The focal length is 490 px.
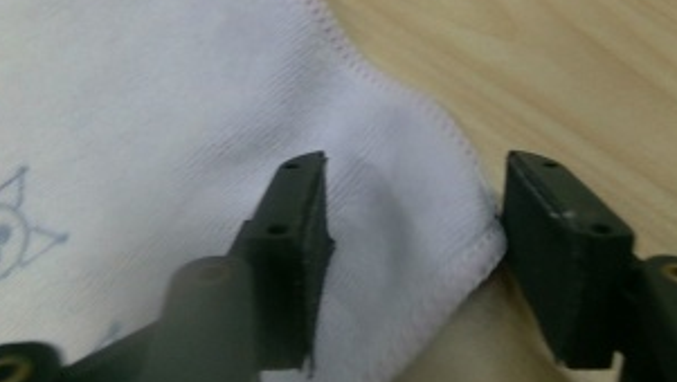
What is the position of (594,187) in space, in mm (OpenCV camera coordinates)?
(61, -1, 112)

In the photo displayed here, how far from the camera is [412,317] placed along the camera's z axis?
89 millimetres

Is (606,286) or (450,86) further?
(450,86)

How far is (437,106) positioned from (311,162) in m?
0.037

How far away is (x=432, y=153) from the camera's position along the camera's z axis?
97mm

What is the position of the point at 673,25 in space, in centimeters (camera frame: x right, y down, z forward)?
(9.2, -4.5, 12.5)

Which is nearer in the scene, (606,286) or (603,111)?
(606,286)

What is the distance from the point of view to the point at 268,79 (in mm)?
124

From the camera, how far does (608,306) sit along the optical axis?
0.070 meters

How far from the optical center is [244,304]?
6.4 cm

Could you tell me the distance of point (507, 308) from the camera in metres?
0.110

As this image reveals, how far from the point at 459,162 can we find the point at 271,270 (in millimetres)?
43

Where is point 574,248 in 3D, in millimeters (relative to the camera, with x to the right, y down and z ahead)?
(34, 8, 68)

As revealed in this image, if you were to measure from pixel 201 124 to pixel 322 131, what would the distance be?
3.3 cm

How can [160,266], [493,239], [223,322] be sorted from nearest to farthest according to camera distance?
[223,322]
[493,239]
[160,266]

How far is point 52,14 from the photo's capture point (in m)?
0.168

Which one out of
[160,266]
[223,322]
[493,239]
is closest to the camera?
[223,322]

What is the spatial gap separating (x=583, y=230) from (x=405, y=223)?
1.36 inches

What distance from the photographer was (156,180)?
12.3cm

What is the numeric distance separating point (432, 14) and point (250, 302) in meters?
0.106

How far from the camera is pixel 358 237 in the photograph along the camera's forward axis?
0.323 feet

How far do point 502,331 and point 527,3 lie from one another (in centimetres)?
9.1

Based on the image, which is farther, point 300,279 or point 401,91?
point 401,91
